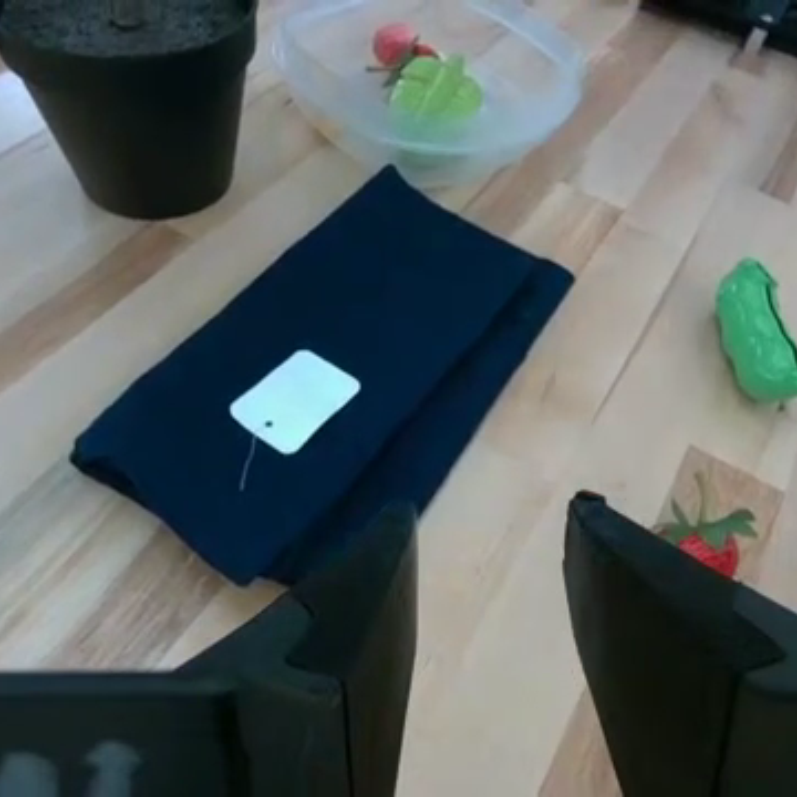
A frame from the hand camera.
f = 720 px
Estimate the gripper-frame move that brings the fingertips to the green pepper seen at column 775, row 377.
15.3 centimeters to the right; 4.4 centimeters down; 21.7 centimeters forward

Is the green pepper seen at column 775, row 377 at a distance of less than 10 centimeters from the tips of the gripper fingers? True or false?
false

